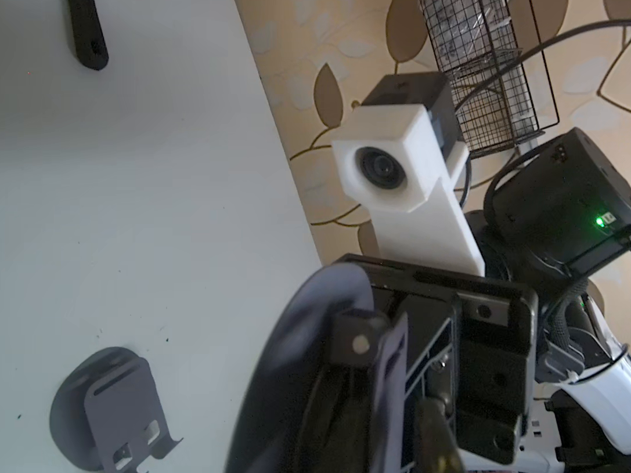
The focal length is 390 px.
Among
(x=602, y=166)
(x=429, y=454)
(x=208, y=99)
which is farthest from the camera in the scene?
(x=208, y=99)

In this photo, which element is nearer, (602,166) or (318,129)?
(602,166)

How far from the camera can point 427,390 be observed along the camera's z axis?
16.5 cm

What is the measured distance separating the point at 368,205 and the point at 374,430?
0.279ft

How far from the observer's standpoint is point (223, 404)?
0.484m

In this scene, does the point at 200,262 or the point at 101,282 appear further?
the point at 200,262

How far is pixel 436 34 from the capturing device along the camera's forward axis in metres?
0.491

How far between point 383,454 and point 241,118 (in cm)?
58.3

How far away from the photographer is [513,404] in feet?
0.562

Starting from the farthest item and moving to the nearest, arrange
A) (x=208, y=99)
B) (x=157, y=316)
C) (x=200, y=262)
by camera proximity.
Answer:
(x=208, y=99) > (x=200, y=262) > (x=157, y=316)

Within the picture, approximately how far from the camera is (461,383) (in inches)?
7.09

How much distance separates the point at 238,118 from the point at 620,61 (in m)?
0.604

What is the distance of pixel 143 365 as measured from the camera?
393mm

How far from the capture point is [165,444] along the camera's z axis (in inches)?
15.65

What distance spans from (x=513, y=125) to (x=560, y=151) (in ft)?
1.336

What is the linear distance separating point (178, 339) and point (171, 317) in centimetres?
2.3

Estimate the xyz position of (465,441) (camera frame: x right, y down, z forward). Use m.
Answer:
(0.070, 0.089, 0.177)

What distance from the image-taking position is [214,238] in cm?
52.4

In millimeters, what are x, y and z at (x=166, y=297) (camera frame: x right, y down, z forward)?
(-148, 57, 451)

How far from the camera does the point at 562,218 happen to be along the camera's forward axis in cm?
21.3

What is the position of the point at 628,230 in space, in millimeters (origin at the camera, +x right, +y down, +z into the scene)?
(187, -3, 201)

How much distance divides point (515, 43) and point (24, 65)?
602 millimetres

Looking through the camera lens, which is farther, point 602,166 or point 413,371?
point 602,166
